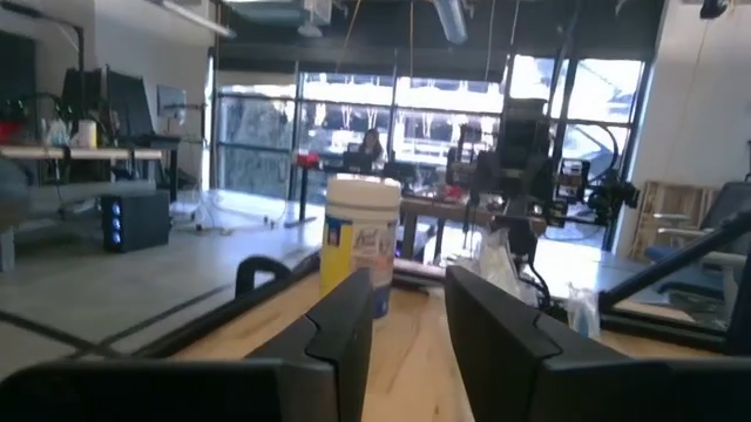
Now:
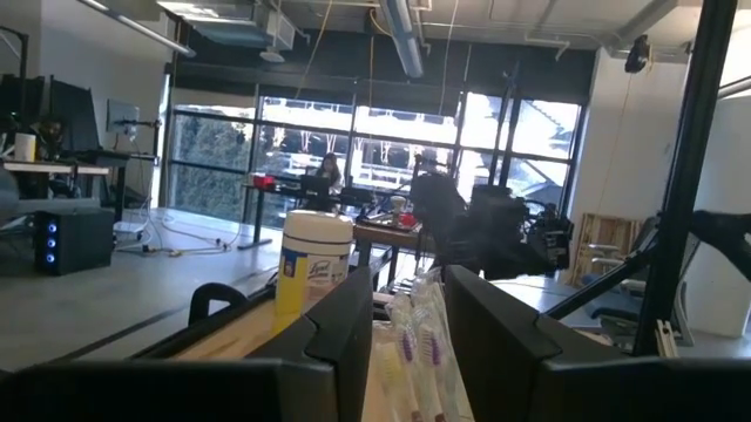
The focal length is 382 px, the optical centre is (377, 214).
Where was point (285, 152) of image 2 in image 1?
[327, 130]
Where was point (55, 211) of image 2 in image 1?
[118, 193]
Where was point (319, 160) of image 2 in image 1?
[361, 136]
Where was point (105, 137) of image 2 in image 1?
[157, 122]
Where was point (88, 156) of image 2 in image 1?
[143, 140]
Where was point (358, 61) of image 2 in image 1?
[397, 30]
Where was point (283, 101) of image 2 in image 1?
[323, 77]
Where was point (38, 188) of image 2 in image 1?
[102, 172]
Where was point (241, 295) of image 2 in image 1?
[285, 268]
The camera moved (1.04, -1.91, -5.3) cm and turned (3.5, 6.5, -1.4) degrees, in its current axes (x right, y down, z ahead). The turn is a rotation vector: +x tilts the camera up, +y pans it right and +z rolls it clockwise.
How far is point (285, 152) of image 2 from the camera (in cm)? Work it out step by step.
Same point in image 1: (327, 130)
Lens distortion: small
Corrected for the turn = (327, 130) rotated by (-3.5, -6.5, 1.4) degrees = (285, 151)
Disparity in y = 151 − 152 = -1 px, too small to triangulate
Depth ≈ 494.2 cm
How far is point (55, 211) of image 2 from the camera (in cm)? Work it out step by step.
Same point in image 1: (118, 193)
Lens distortion: small
Corrected for the turn = (118, 193) rotated by (-3.5, -6.5, 1.4) degrees = (50, 208)
Disparity in x = 50 − 55 = -5 px, too small to triangulate
Depth ≈ 290.9 cm
